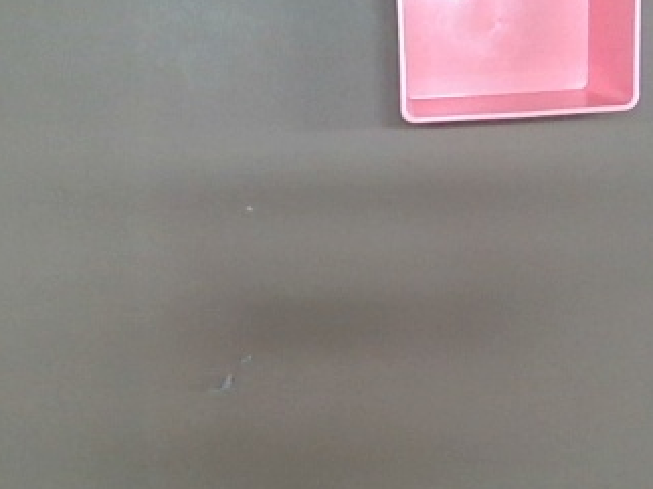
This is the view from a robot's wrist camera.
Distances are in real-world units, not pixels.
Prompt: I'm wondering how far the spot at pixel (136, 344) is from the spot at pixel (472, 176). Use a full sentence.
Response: distance from the spot at pixel (472, 176) to the spot at pixel (136, 344) is roughly 0.276m

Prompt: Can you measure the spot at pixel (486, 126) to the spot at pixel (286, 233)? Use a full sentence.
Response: The direct distance between the spot at pixel (486, 126) and the spot at pixel (286, 233) works out to 0.161m.

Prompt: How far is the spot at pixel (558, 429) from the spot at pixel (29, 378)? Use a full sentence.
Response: The actual distance between the spot at pixel (558, 429) and the spot at pixel (29, 378) is close to 0.406m.

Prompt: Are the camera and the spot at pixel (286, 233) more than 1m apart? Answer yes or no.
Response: No

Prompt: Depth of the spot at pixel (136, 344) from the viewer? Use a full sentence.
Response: Relative to the camera, the spot at pixel (136, 344) sits at a depth of 0.585m.

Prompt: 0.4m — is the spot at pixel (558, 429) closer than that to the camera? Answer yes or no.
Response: No

